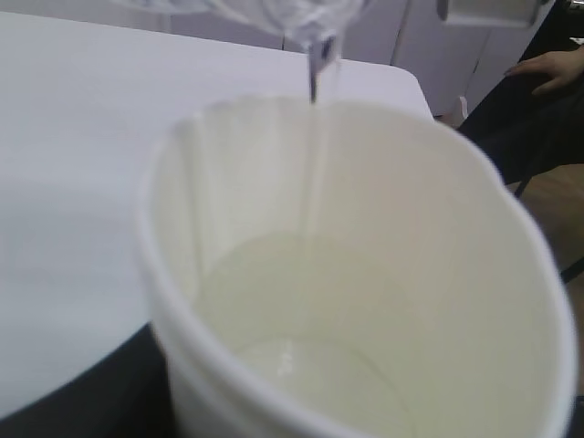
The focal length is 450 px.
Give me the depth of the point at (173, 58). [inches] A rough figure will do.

Approx. 18 inches.

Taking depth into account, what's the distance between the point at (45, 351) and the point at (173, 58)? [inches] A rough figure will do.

Approx. 13 inches.

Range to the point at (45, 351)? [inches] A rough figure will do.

Approx. 8 inches.

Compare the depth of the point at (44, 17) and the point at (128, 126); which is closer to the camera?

The point at (128, 126).

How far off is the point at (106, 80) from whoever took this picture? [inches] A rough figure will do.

Approx. 16 inches.

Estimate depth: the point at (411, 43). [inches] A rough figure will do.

Approx. 48 inches.

